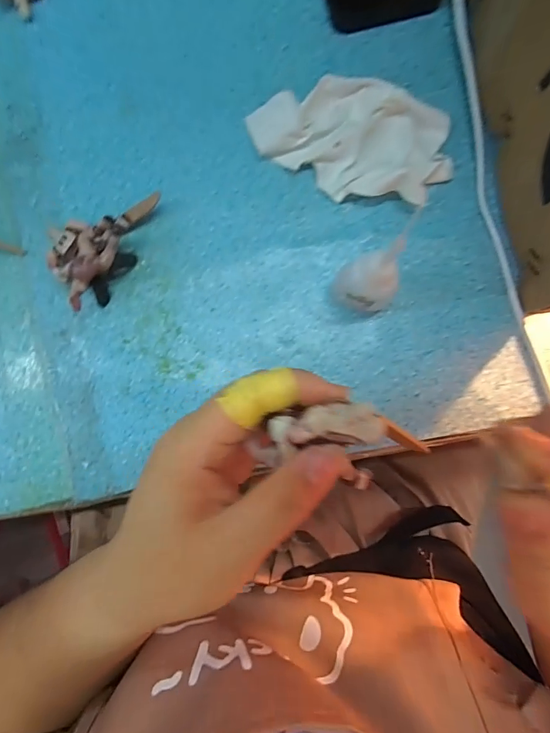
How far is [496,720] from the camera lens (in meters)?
0.19

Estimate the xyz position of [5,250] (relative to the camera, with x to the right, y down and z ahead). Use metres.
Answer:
(-0.182, -0.078, 0.260)

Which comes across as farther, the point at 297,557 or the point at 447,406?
the point at 297,557

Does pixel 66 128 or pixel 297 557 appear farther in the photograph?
pixel 297 557

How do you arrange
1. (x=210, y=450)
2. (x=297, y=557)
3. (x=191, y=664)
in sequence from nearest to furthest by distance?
(x=210, y=450) → (x=191, y=664) → (x=297, y=557)

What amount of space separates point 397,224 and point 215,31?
0.18m

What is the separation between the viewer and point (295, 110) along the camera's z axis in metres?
0.25

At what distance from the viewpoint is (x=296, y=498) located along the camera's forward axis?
0.15 meters

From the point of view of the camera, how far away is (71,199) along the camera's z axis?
262mm

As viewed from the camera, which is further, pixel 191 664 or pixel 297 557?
pixel 297 557

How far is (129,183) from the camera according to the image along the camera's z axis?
26.4 cm

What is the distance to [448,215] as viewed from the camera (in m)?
0.26

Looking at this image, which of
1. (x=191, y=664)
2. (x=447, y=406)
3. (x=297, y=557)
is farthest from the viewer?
(x=297, y=557)

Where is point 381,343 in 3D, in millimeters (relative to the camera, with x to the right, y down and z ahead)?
(68, -15, 259)

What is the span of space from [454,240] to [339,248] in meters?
0.07

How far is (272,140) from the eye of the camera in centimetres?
25.4

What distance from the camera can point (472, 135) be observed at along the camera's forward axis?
262mm

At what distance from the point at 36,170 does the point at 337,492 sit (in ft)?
1.23

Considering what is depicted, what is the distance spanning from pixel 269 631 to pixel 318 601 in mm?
34

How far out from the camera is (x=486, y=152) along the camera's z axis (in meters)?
0.26

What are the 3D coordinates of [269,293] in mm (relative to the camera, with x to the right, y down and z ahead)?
(-4, -48, 261)

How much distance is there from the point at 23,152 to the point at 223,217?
5.70 inches

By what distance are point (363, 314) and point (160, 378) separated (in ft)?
0.45
